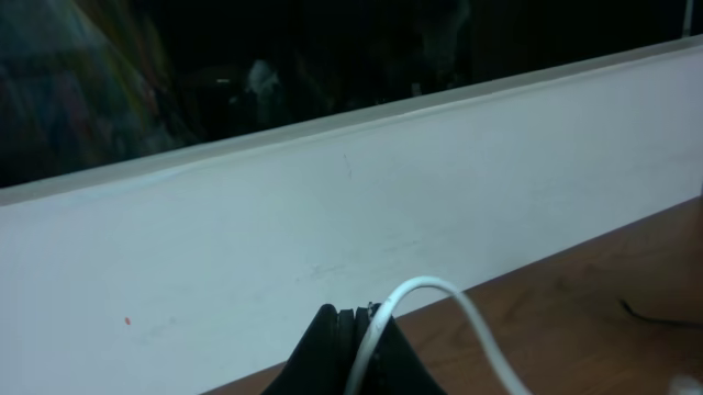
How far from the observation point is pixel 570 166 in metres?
0.719

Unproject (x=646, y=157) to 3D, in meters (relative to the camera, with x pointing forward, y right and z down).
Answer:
(0.793, 0.656, -0.092)

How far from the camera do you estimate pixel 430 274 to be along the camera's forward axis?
673 millimetres

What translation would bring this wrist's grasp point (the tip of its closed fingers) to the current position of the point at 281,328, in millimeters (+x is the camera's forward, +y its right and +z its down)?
(506, -122, 186)

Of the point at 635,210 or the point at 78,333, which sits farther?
the point at 635,210

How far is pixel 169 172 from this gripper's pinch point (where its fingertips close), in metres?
0.461

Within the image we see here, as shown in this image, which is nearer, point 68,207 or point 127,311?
point 68,207

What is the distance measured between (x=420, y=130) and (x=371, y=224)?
0.174 metres

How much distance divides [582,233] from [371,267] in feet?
1.665

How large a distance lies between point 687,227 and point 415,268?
0.643m

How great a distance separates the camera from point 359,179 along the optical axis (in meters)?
0.570

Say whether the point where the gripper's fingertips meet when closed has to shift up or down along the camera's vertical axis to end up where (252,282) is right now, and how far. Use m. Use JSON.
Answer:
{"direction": "down", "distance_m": 0.099}

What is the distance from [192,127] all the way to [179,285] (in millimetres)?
241

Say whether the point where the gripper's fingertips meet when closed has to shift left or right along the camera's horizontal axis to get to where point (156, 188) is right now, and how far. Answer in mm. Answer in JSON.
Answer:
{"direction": "left", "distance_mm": 266}

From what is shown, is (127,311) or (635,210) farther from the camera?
(635,210)

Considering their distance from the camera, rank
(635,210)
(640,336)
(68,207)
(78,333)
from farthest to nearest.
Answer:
(635,210), (640,336), (78,333), (68,207)

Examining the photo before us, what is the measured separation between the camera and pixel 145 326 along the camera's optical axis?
0.528 metres

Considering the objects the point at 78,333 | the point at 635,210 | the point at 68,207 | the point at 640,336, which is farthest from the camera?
the point at 635,210

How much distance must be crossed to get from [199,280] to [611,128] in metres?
0.832

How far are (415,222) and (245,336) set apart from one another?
0.344 meters

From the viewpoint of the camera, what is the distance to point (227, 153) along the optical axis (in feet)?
1.634

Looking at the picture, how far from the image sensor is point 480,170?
645 millimetres

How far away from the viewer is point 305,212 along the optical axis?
1.823ft

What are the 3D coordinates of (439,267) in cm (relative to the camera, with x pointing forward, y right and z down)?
(67.6, 16.2, 13.1)

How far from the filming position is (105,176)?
18.25 inches

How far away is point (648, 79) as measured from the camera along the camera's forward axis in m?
0.729

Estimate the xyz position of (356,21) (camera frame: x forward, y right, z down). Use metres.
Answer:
(0.587, 0.003, -0.293)
